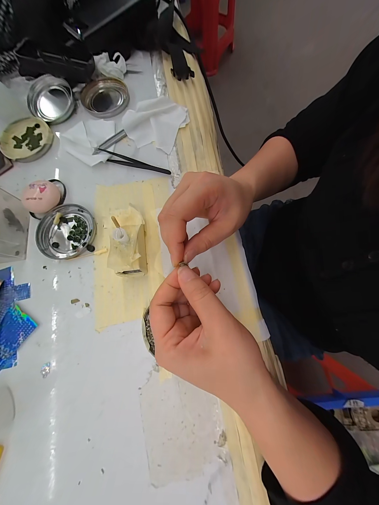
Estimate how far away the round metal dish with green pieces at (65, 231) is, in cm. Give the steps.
Opposite edges: (35, 231), (96, 231)
True span parallel to the image plane ≈ 8.4 cm
Span in the image = 96 − 35 = 61 px
Focal length ≈ 170 px
Depth = focal length × true span ÷ span in the image = 170 × 8.4 ÷ 61 = 23.4 cm
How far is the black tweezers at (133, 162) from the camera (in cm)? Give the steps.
Opposite edges: (95, 149), (170, 174)
True span parallel to the image plane ≈ 12.1 cm
Span in the image = √((170 − 95)² + (174 − 149)²) = 79 px
Depth = focal length × true span ÷ span in the image = 170 × 12.1 ÷ 79 = 26.0 cm
